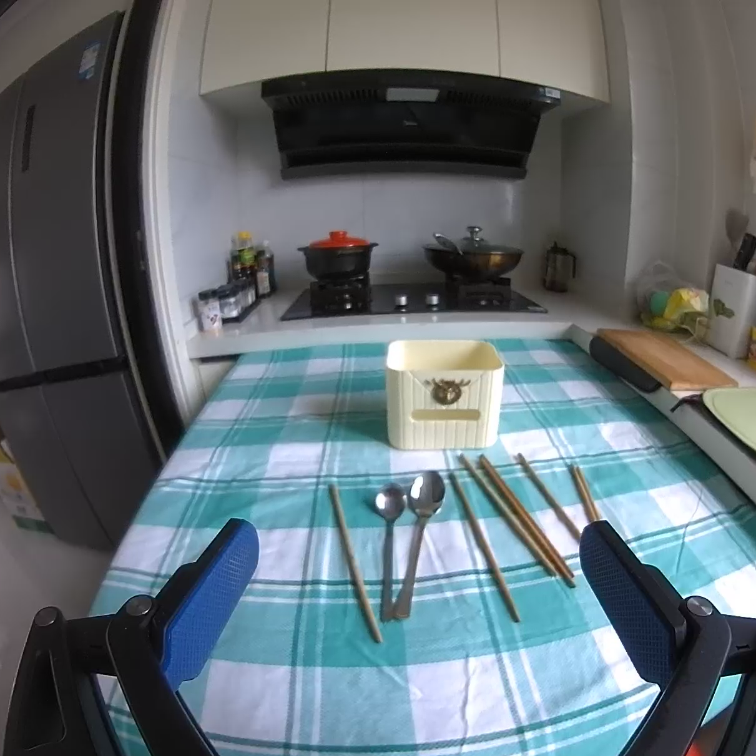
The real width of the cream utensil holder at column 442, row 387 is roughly 157 millimeters.
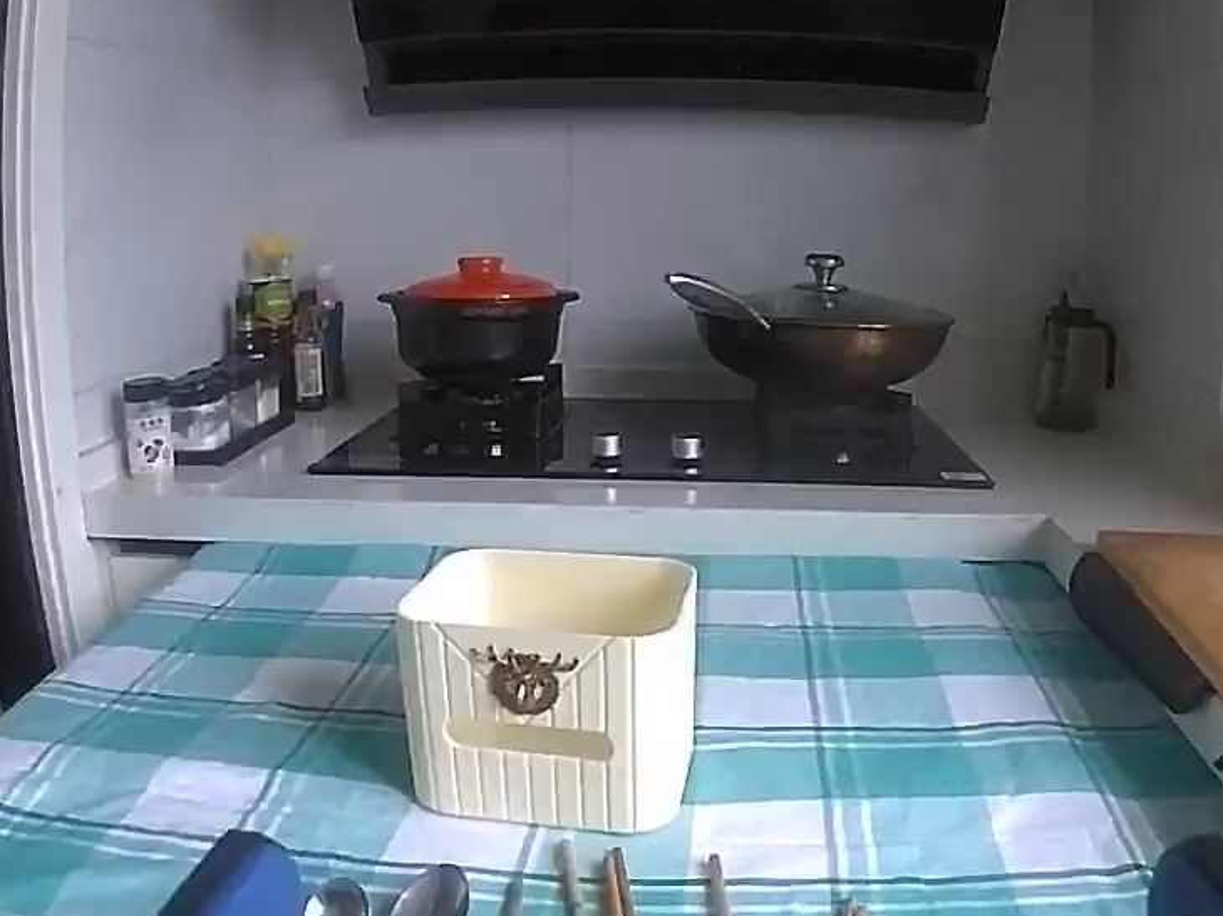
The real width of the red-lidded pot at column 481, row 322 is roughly 204 millimeters.
